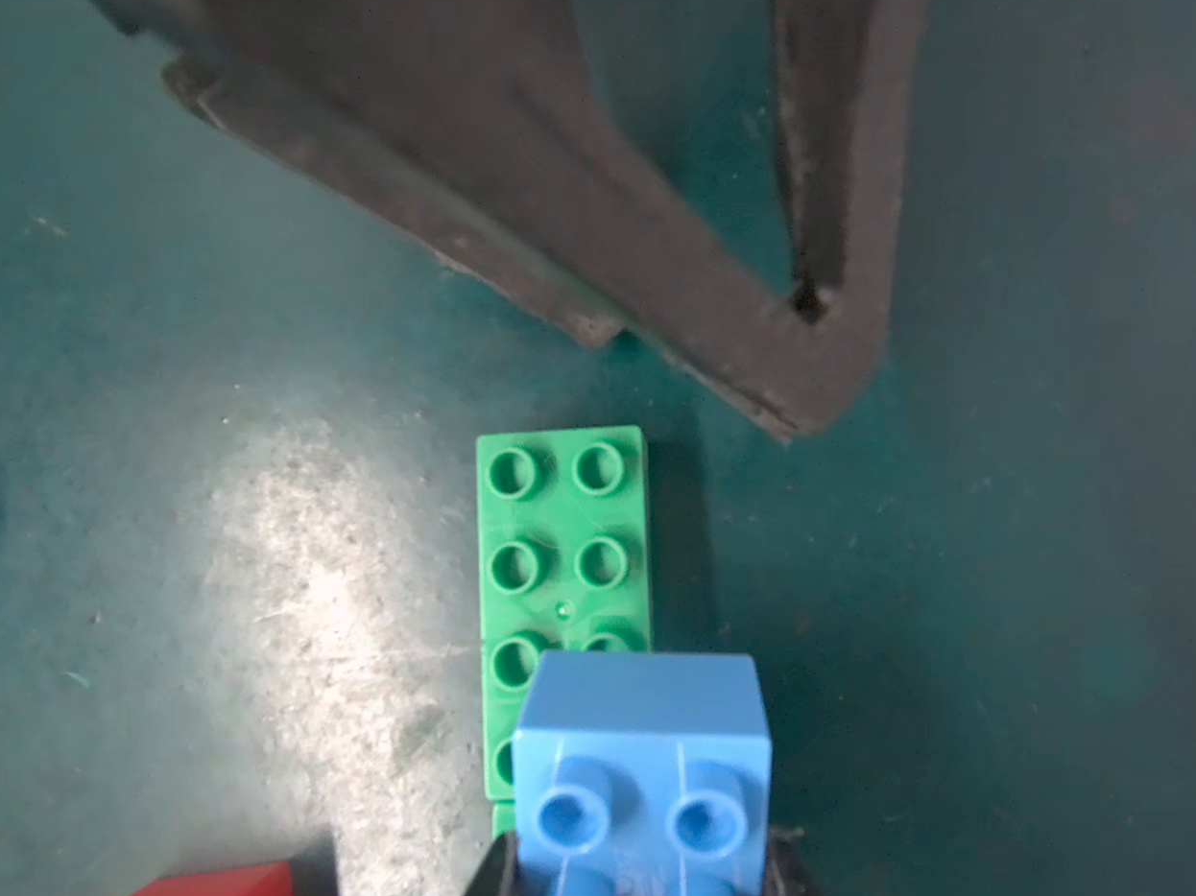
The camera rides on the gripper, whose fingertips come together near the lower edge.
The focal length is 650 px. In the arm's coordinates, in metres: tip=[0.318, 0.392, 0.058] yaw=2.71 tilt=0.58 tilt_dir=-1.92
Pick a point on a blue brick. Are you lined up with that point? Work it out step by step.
Blue brick: pixel (643, 734)
Where the gripper would land: (645, 884)
Gap right in the picture ≈ 0.000 m
Gap up in the picture ≈ 0.024 m
Picture right, in the arm's axes = (cos(yaw), sin(yaw)) = (cos(2.71), sin(2.71)) = (-0.908, 0.418)
Picture up, in the arm's axes = (-sin(yaw), cos(yaw)) = (-0.418, -0.908)
Move = gap right · picture right + gap up · picture up = 0.000 · (-0.908, 0.418) + 0.024 · (-0.418, -0.908) = (-0.010, -0.022) m
Goal = tip + move = (0.318, 0.392) + (-0.010, -0.022) = (0.308, 0.370) m
Length of the move = √((-0.010)² + (-0.022)²) = 0.024 m
Lined up (within 0.02 m)? 0.024 ≥ 0.02, so no
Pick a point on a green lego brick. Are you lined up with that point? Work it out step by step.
Green lego brick: pixel (566, 594)
Where the gripper would land: (645, 884)
Gap right in the picture ≈ -0.015 m
Gap up in the picture ≈ 0.039 m
Picture right, in the arm's axes = (cos(yaw), sin(yaw)) = (cos(2.71), sin(2.71)) = (-0.908, 0.418)
Picture up, in the arm's axes = (-sin(yaw), cos(yaw)) = (-0.418, -0.908)
Move = gap right · picture right + gap up · picture up = -0.015 · (-0.908, 0.418) + 0.039 · (-0.418, -0.908) = (-0.003, -0.042) m
Goal = tip + move = (0.318, 0.392) + (-0.003, -0.042) = (0.315, 0.350) m
Length of the move = √((-0.003)² + (-0.042)²) = 0.042 m
Lined up (within 0.02 m)? 0.042 ≥ 0.02, so no
